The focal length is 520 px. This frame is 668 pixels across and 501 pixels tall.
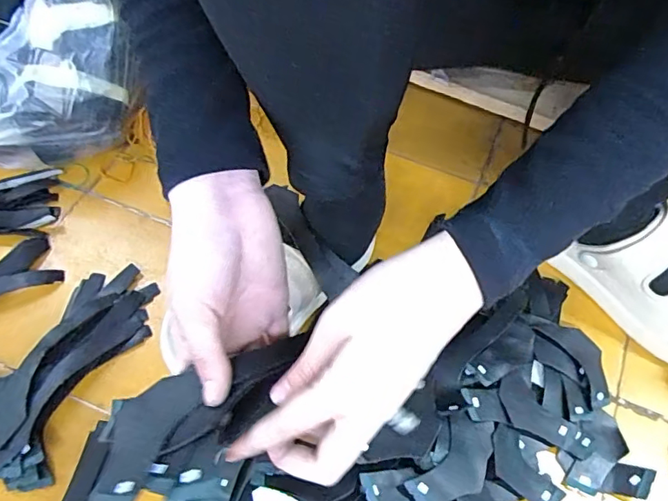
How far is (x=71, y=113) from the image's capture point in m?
0.547

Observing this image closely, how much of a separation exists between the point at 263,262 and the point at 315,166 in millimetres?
95

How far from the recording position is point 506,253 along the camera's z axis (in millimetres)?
257

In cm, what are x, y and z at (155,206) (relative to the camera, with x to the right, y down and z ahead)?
(-19.8, -4.7, 58.4)

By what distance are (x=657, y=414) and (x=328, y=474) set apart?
0.395 metres

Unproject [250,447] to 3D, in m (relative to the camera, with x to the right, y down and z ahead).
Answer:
(-0.043, 0.101, 0.256)

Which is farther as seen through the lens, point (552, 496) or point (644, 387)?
point (644, 387)

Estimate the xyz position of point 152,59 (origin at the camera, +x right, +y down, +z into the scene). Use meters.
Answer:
(-0.106, -0.110, 0.314)

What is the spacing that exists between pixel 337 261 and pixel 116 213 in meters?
0.280

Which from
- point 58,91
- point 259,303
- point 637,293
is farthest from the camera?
point 58,91

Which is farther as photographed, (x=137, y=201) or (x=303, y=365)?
(x=137, y=201)

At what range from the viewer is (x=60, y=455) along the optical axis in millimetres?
433

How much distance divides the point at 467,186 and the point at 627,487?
35.4cm

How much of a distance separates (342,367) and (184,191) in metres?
0.138

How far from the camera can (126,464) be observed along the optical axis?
0.842 feet

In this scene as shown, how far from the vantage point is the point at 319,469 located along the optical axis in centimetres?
25.4

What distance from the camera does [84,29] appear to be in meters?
0.566

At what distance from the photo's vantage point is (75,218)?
22.61 inches

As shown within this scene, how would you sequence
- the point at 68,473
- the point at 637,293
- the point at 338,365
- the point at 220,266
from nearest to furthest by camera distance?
the point at 338,365 < the point at 220,266 < the point at 68,473 < the point at 637,293

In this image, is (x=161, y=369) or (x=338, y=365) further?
(x=161, y=369)

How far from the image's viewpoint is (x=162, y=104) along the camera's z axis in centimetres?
31.5

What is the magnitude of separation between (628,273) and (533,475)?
0.693 feet

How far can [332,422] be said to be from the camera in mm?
254
